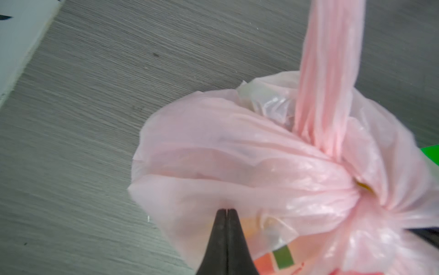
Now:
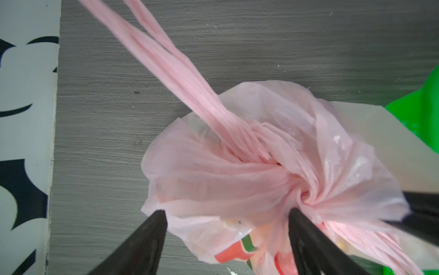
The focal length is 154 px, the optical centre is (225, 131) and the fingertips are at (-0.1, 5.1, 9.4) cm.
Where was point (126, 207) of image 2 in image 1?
[92, 181]
